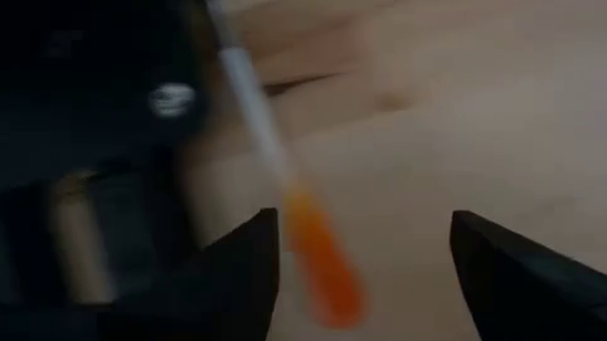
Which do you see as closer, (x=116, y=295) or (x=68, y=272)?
(x=116, y=295)

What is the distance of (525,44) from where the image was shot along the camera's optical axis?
0.422ft

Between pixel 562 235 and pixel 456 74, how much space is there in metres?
0.066

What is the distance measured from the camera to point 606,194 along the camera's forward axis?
0.424 ft

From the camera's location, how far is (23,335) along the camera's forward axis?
37 mm

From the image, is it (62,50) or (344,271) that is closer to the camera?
(62,50)

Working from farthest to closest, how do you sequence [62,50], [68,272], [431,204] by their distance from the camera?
[68,272]
[431,204]
[62,50]

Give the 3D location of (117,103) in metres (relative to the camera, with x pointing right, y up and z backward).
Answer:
(-0.057, 0.021, -0.130)

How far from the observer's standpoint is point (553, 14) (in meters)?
0.126

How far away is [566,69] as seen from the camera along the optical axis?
127 millimetres

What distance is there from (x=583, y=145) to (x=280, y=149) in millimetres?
104

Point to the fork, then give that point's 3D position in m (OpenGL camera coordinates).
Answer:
(306, 249), at (0.001, -0.029, -0.150)

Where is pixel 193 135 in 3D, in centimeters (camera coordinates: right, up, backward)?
(-3.4, 1.1, -12.9)

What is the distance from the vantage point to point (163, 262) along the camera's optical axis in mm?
136

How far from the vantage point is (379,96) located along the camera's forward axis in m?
0.139

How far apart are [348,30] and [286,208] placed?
66 millimetres

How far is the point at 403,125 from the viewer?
13.9 centimetres
